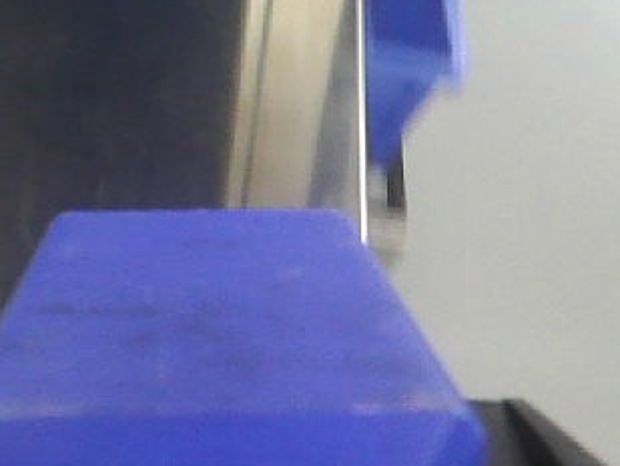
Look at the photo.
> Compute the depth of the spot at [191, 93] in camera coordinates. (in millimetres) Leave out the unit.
382
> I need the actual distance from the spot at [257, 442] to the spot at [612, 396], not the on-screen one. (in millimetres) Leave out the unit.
1175
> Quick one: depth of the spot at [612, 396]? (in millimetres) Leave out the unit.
1184
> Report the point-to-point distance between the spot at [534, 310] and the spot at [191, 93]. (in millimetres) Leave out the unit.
915
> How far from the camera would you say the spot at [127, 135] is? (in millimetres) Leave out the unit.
365
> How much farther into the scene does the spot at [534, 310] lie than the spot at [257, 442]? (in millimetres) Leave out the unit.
1155
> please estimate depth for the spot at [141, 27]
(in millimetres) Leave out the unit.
398
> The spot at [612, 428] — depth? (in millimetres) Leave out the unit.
1168
